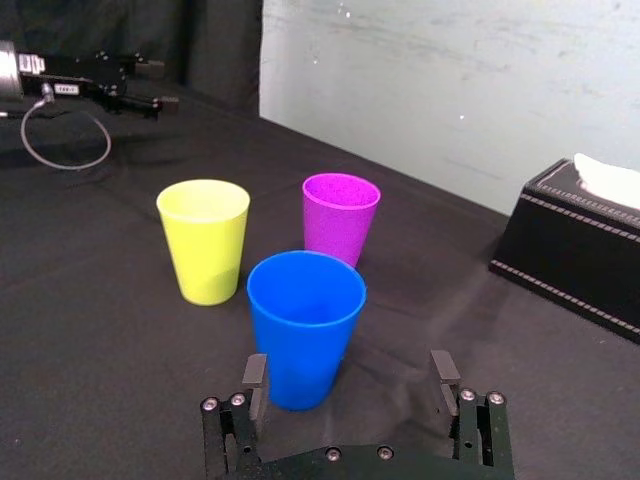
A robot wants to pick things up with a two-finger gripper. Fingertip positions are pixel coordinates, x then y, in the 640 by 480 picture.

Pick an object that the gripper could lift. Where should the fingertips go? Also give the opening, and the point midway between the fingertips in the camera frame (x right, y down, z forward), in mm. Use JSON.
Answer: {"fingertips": [[145, 237], [261, 232]], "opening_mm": 84, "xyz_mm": [-88, -9, 294]}

